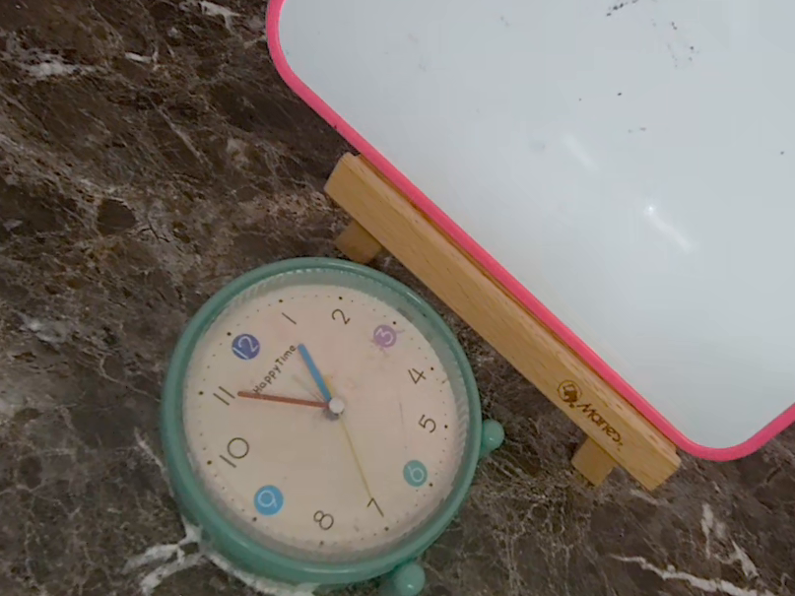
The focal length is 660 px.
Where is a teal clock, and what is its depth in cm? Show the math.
Location: (321, 423)
Edges: (242, 568), (396, 285)
Size in the image = sqrt((396 - 242)^2 + (568 - 285)^2) = 322 px
Physical size ≈ 12.1 cm
Distance from the camera = focal length * physical size / size in the image = 660 * 12.1 / 322 = 24.8 cm
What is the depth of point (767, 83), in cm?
22.4
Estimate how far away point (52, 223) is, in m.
0.278
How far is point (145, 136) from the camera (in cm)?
31.0
